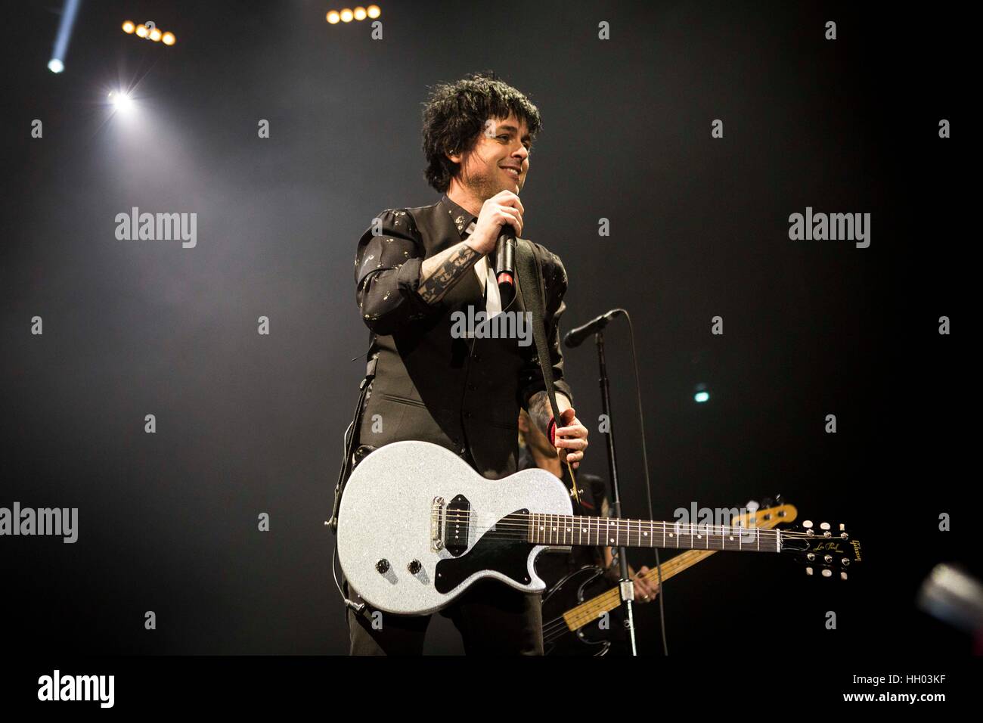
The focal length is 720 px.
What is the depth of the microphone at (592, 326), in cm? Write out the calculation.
Edges: (564, 344), (622, 309)
Real size parallel to the image plane: about 30.8 cm
Apparent size = sqrt((622 - 564)^2 + (344 - 309)^2) = 68 px
Distance = focal length * real size / apparent size = 720 * 30.8 / 68 = 326.1 cm
